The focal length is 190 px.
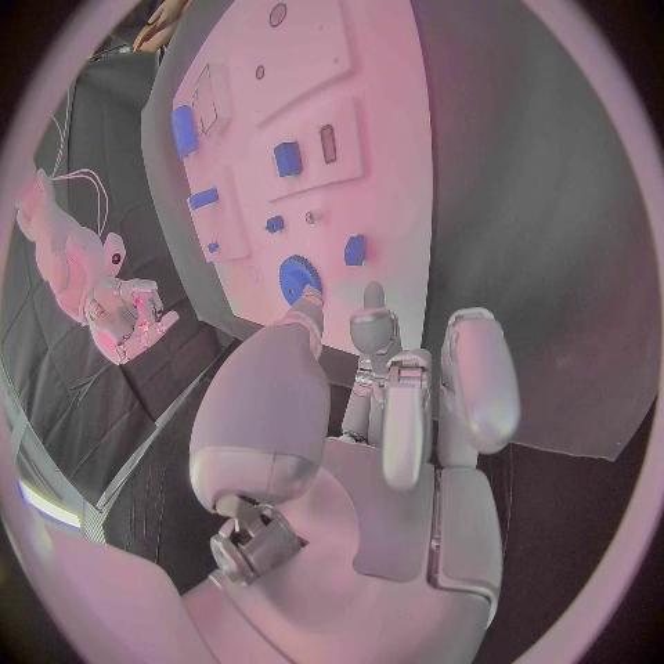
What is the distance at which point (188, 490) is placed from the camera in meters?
0.54

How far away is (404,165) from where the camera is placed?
11.0 centimetres

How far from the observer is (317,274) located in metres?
0.21

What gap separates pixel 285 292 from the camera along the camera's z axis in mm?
233

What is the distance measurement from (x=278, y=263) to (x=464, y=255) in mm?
212

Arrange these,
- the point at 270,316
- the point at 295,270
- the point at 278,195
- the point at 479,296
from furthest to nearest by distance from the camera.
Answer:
the point at 270,316
the point at 295,270
the point at 278,195
the point at 479,296

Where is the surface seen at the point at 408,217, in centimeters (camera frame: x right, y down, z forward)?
(5.8, -7.4, 13.0)

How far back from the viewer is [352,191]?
14.0 centimetres

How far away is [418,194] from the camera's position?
11.6 centimetres

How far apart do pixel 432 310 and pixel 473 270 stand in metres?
0.05

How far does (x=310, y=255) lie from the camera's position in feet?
0.66

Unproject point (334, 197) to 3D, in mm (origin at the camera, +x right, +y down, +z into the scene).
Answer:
(-1, -99, 151)

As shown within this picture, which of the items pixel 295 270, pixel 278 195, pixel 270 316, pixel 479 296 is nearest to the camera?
pixel 479 296

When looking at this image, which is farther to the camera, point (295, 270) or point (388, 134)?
point (295, 270)

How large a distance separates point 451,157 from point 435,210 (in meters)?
0.04

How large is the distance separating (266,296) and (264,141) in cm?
18.5

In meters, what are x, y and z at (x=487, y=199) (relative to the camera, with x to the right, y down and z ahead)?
(0.112, -0.080, 0.097)

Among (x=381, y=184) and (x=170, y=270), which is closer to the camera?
(x=381, y=184)

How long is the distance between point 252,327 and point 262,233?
0.664 feet

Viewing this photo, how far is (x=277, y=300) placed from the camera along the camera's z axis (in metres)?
0.28

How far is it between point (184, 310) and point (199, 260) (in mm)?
869

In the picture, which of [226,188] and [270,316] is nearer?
[226,188]

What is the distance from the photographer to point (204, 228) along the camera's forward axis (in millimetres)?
265
